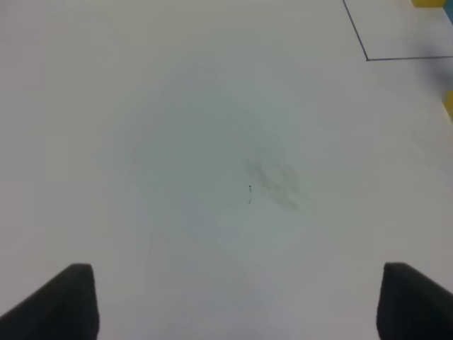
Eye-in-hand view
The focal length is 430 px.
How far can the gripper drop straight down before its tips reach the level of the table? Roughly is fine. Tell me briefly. The drop is 236 mm.
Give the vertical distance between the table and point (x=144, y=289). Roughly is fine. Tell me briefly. Its height is 0 mm.
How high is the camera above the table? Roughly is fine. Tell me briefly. It's 355 mm up.
